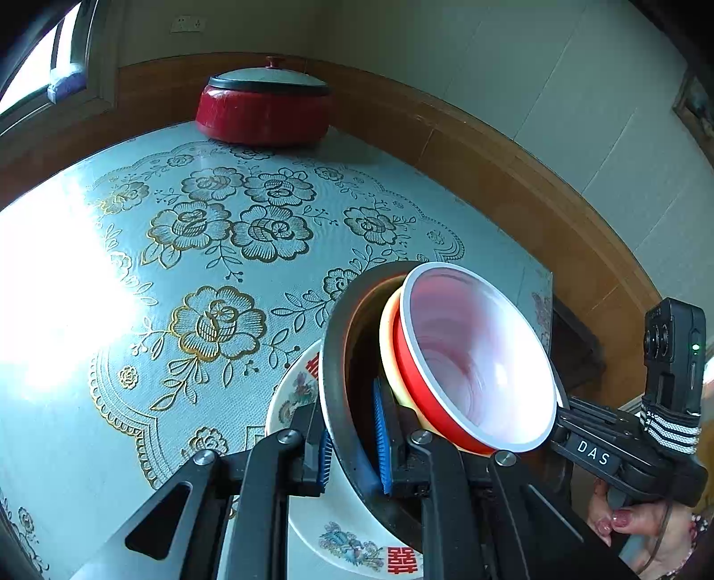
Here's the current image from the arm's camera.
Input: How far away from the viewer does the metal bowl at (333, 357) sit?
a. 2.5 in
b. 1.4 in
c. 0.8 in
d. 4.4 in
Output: d.
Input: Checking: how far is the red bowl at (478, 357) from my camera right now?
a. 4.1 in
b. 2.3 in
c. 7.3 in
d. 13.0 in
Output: c.
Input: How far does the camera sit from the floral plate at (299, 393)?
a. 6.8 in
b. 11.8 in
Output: a.
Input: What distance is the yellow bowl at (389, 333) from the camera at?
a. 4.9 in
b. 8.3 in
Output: a.
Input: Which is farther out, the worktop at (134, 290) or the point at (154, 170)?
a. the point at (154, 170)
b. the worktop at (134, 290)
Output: a.
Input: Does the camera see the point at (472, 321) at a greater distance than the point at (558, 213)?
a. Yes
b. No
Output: b.
